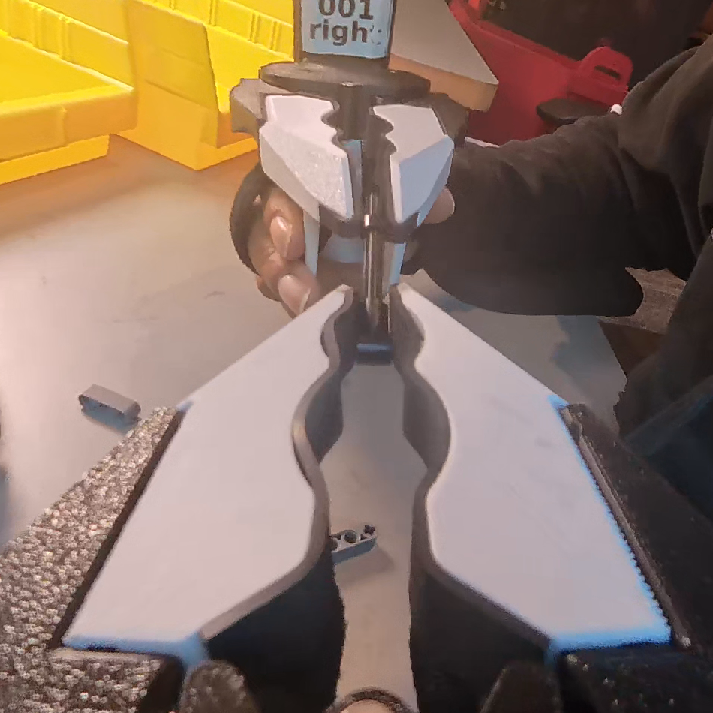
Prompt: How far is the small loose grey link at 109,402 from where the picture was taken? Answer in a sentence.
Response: I'd say 24.8 cm.

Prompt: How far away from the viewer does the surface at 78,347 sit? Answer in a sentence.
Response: The surface at 78,347 sits about 28.1 cm away.

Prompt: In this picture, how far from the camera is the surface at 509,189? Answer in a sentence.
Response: That's 37.2 cm.

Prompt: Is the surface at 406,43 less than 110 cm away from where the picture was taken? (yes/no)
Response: yes

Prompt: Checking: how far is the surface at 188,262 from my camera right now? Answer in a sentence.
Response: The depth is 35.8 cm.

